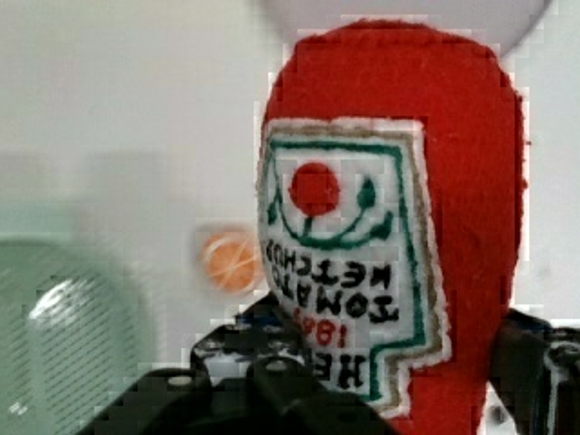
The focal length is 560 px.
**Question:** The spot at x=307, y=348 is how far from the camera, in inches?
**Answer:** 5

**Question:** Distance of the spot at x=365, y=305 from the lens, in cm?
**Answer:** 12

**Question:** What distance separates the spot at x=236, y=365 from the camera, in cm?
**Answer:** 11

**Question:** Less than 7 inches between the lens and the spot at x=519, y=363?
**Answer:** yes

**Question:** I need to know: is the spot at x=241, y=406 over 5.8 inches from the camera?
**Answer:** no

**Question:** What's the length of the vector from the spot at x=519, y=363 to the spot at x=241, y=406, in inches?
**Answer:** 3

